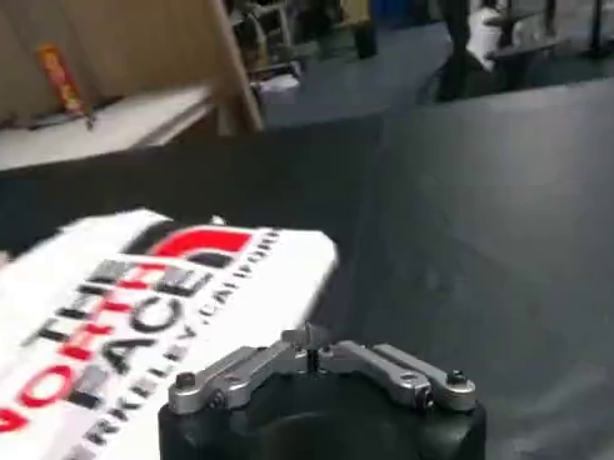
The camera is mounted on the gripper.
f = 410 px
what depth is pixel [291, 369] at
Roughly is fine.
About 151mm.
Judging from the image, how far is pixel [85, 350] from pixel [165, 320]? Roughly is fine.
About 52mm.
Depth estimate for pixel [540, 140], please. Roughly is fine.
About 378mm.
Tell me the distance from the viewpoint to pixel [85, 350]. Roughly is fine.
About 239mm.
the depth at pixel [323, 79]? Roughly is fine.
About 4756mm.
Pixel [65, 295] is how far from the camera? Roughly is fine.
About 294mm.
